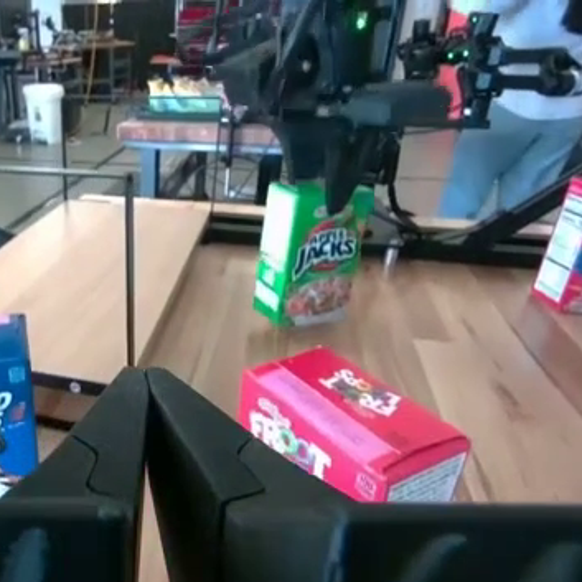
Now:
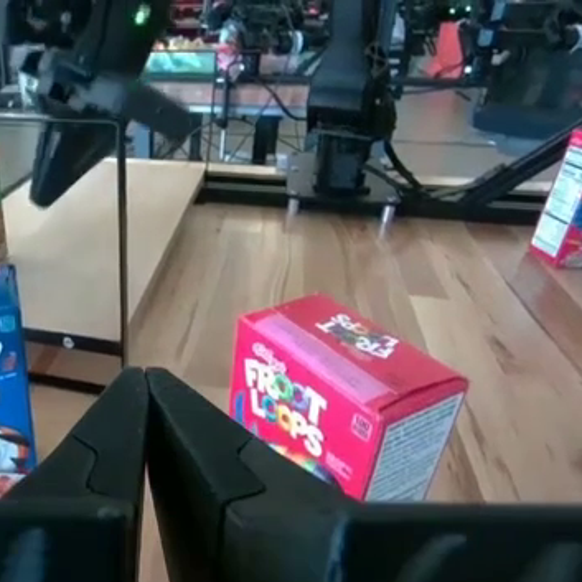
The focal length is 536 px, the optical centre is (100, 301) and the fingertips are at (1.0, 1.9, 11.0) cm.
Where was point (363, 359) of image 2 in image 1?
[366, 416]
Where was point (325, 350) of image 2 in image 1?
[329, 407]
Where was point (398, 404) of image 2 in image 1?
[401, 464]
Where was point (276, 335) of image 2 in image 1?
[280, 390]
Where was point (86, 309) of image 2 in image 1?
[92, 353]
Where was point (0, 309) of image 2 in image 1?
[11, 360]
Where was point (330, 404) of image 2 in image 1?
[334, 462]
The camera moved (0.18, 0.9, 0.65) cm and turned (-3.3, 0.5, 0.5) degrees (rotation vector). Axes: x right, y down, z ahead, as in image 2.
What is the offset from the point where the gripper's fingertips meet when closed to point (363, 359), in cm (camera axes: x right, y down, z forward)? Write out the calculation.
In image 1: (366, 416)
Lens distortion: small
Corrected for the turn = (366, 416) rotated by (3.3, -0.5, -0.5) degrees = (358, 381)
Shift in y = 381 - 359 = 22 px
Pixels from centre = 381 - 301 = 80 px
Depth = (focal length * move down - pixels from centre * move ahead) / shift = (536 * 0.9 - 80 * 0.65) / 22 = (482.4 - 52) / 22 = 430.4 / 22 = 19.6 cm
Right of the camera = (x - centre x) * depth / focal length = (363 - 100) * 19.6 / 536 = 9.6 cm
Down from the camera = (y - centre y) * depth / focal length = (359 - 301) * 19.6 / 536 = 2.1 cm
From the fingertips = (right, down, depth) - fingertips = (9.6, 2.1, 19.6) - (1.0, 1.9, 11.0) = (8.6, 0.2, 8.6) cm
Between the fingers? no
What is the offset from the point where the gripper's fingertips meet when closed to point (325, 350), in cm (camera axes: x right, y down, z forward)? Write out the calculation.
In image 1: (329, 407)
Lens distortion: small
Corrected for the turn = (329, 407) rotated by (3.3, -0.5, -0.5) degrees = (322, 373)
Shift in y = 373 - 350 = 23 px
Pixels from centre = 373 - 301 = 72 px
Depth = (focal length * move down - pixels from centre * move ahead) / shift = (536 * 0.9 - 72 * 0.65) / 23 = (482.4 - 46.8) / 23 = 435.6 / 23 = 18.9 cm
Right of the camera = (x - centre x) * depth / focal length = (325 - 100) * 18.9 / 536 = 7.9 cm
Down from the camera = (y - centre y) * depth / focal length = (350 - 301) * 18.9 / 536 = 1.7 cm
From the fingertips = (right, down, depth) - fingertips = (7.9, 1.7, 18.9) - (1.0, 1.9, 11.0) = (6.9, -0.2, 7.9) cm
Between the fingers? no
